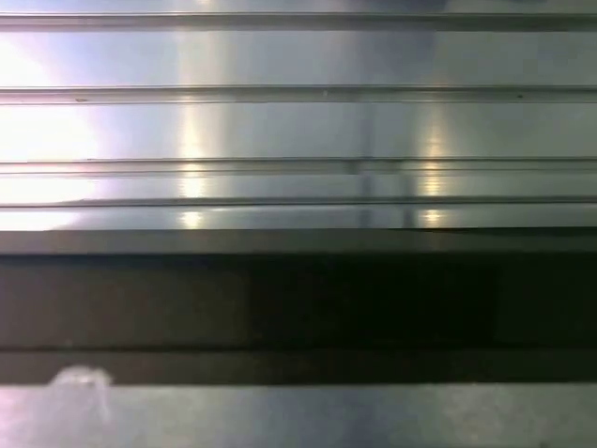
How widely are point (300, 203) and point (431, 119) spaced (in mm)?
89

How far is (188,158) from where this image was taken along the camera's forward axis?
0.211m

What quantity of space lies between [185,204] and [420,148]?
142 mm

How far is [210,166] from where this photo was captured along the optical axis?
0.706ft

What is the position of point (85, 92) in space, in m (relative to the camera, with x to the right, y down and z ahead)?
(-0.118, -0.073, 0.205)

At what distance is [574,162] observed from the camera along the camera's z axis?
22.2 centimetres

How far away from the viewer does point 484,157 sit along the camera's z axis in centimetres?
21.7

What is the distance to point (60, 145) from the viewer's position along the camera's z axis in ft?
0.687

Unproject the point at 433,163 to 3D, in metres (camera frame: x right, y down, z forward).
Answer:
(0.079, -0.035, 0.219)

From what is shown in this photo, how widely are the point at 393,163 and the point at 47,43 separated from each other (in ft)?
0.673

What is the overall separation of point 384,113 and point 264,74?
71mm

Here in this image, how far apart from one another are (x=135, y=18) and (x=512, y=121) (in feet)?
0.729

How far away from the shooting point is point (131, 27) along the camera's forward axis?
8.08 inches

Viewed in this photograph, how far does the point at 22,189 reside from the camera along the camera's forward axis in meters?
0.216

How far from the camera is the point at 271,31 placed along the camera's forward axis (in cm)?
20.8

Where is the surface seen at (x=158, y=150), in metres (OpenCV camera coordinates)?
(-0.080, -0.041, 0.210)

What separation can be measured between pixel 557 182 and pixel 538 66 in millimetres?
69

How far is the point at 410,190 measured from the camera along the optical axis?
0.734 feet
